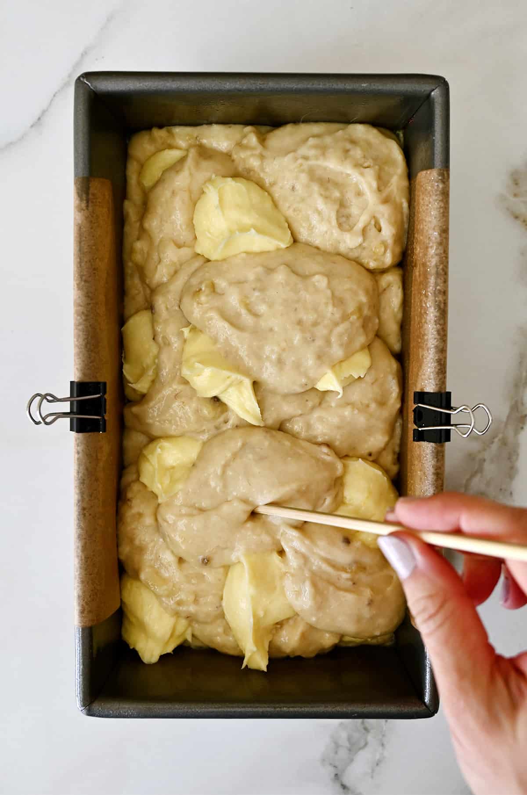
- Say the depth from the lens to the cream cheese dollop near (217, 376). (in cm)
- 36.9 centimetres.
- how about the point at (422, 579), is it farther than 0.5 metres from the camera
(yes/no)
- No.
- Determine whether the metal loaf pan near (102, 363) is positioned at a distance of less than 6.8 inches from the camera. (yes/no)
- No.
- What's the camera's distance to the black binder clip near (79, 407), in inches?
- 14.2 inches.
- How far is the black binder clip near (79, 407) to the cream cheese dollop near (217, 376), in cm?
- 5.2 centimetres.
